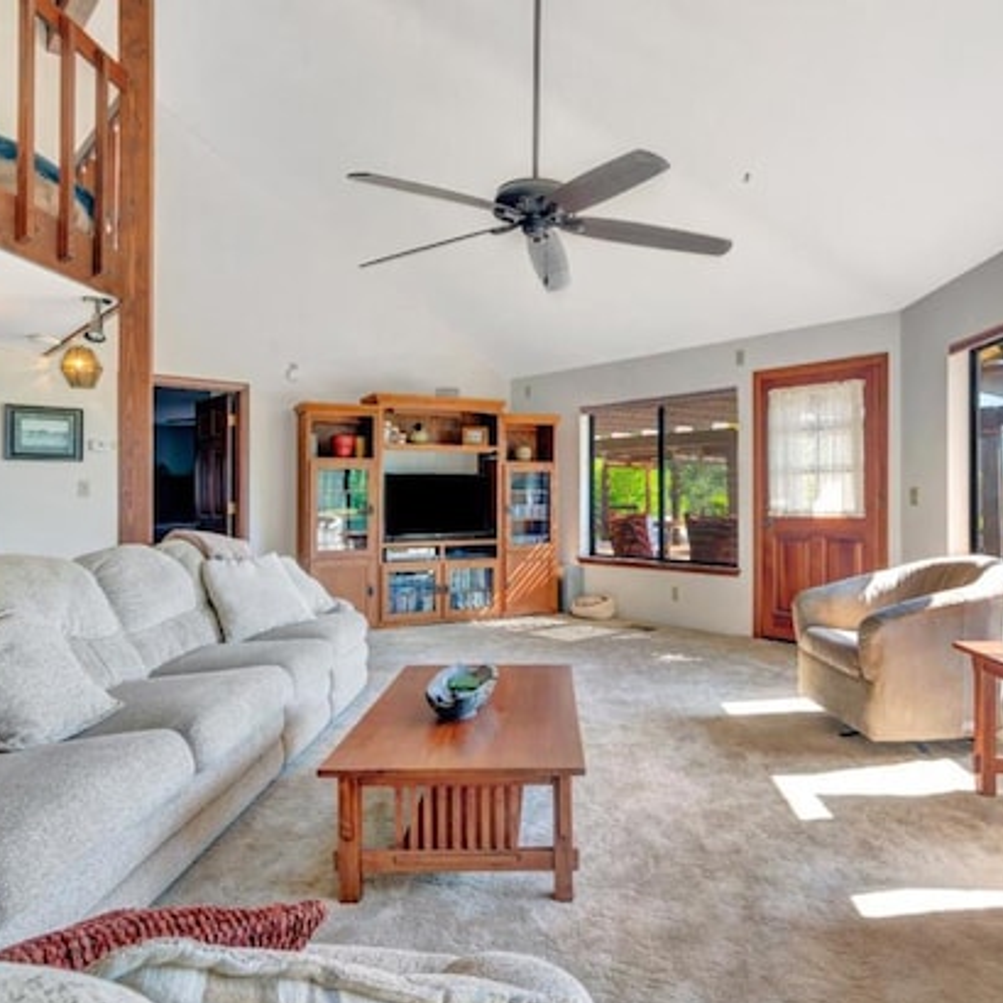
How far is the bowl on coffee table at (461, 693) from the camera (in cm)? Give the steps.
Endpoints: (424, 691), (493, 691)
Physical size ~ 23.4 cm
Size in the image = 493 - 424 = 69 px
Focal length ~ 700 px
Depth = focal length * physical size / size in the image = 700 * 23.4 / 69 = 237.4 cm
